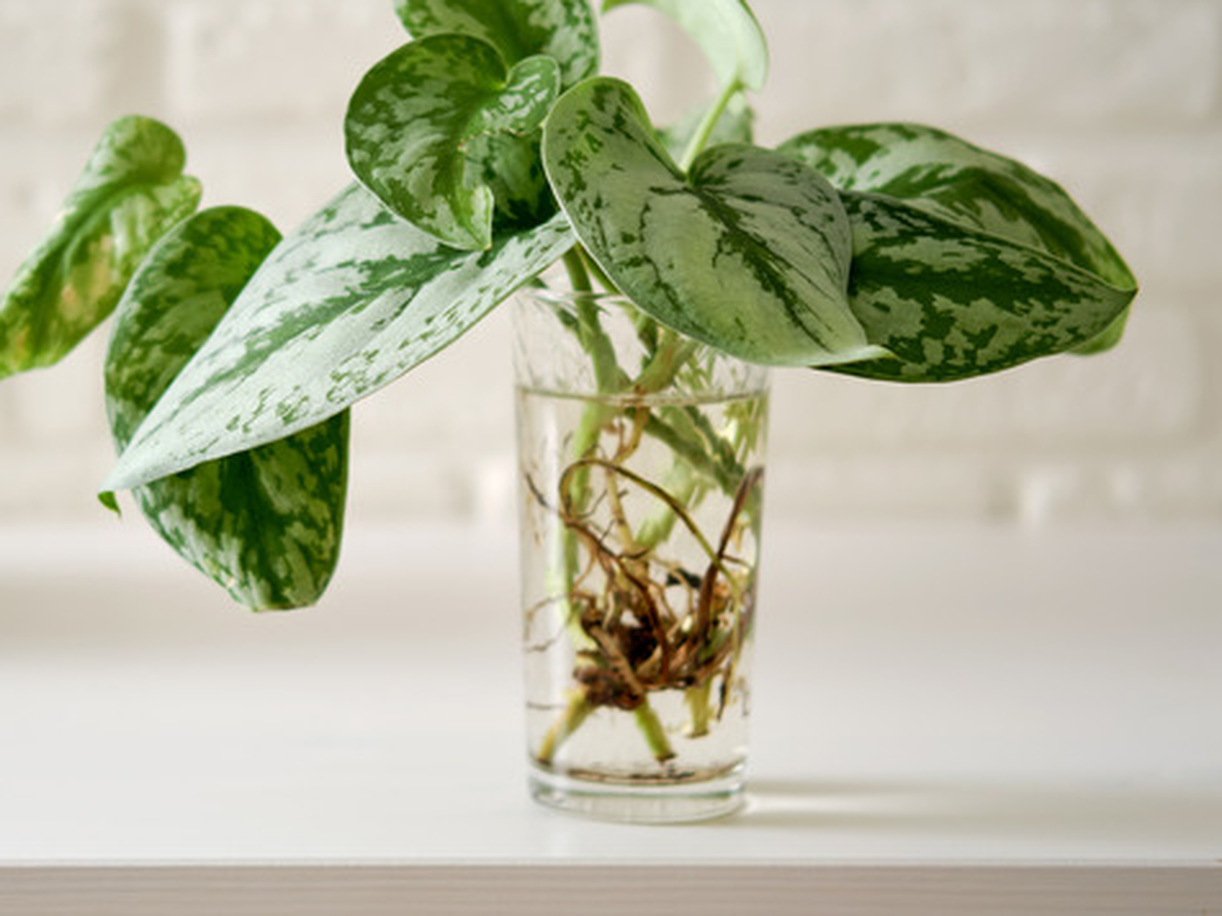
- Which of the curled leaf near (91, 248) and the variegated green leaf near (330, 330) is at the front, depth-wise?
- the variegated green leaf
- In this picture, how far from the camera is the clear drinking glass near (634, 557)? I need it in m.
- 0.766m
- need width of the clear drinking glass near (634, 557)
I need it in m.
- 0.063m
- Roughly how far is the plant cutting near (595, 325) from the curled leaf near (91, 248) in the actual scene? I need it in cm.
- 14.4cm
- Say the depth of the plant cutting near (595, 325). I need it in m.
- 0.766m
